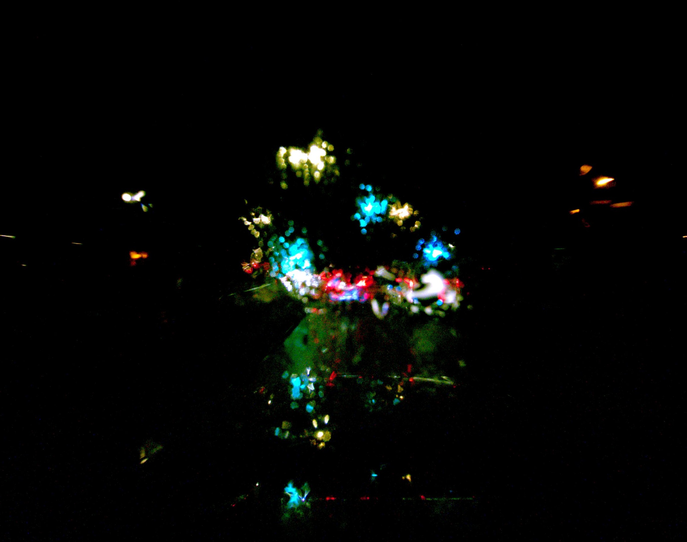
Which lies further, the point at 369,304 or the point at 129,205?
the point at 129,205

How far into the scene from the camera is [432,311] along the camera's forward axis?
8281 millimetres

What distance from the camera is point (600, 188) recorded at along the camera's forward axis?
1303 cm

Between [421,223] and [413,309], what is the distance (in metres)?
9.75

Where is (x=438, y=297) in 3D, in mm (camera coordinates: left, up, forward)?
(-2881, -801, 8269)

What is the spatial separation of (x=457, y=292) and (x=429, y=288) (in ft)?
2.99

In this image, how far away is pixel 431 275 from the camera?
8414mm

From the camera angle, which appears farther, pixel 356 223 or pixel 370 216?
pixel 356 223

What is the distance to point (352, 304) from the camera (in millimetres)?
10276

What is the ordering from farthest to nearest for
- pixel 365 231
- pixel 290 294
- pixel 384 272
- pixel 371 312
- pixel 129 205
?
pixel 365 231, pixel 384 272, pixel 129 205, pixel 290 294, pixel 371 312

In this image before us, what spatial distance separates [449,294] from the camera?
836cm

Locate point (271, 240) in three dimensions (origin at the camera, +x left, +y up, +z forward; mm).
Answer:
(8394, 3546, 32704)

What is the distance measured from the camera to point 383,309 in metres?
11.0

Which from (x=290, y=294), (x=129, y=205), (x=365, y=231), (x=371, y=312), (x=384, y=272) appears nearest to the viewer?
(x=371, y=312)

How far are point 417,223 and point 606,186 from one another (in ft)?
30.5

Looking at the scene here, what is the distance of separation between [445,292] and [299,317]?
4681mm

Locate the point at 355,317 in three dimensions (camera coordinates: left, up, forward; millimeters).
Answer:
(-451, -1697, 10228)

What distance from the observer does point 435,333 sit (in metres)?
8.16

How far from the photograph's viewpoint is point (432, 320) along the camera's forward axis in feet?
27.1

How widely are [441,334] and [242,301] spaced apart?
10.7 meters

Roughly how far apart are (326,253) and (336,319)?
195ft

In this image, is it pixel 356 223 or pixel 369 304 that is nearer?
pixel 369 304

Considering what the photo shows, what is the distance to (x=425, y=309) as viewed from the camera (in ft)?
27.0
